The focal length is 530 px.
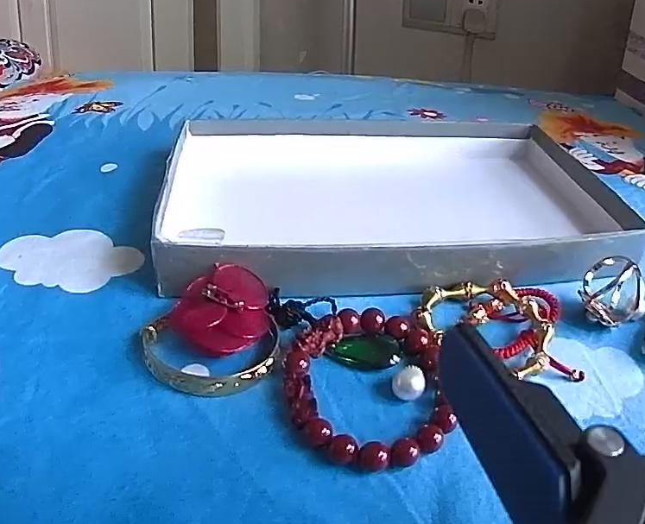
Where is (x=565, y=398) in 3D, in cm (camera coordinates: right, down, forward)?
(11.5, 6.5, 22.5)

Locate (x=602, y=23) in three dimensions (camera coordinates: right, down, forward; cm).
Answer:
(55.5, -41.6, 84.2)

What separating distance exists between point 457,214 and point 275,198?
0.404 ft

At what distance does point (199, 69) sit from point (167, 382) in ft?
2.835

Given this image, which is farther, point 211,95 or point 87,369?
point 211,95

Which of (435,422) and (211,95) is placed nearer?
(435,422)

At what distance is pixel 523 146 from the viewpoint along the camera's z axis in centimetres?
43.0

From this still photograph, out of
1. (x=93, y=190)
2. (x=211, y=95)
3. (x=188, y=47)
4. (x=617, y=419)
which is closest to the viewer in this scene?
(x=617, y=419)

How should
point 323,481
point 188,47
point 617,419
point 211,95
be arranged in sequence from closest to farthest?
point 323,481, point 617,419, point 211,95, point 188,47

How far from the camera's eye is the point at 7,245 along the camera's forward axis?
0.928ft

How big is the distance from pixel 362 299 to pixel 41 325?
162 mm

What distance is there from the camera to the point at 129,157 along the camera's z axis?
39.6 cm

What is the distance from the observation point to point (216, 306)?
0.230m

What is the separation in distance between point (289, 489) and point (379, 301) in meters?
0.121

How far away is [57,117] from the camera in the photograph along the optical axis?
450 millimetres

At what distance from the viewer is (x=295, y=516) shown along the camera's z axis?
6.82 inches

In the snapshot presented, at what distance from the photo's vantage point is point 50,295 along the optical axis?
0.828 feet

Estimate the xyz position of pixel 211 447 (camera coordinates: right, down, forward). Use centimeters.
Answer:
(-4.0, 7.2, 19.4)

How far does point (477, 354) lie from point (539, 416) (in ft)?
0.072

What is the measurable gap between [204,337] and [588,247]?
0.218 meters

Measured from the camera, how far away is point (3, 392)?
196 millimetres

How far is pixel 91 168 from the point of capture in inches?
14.81

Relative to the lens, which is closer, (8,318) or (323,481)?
(323,481)
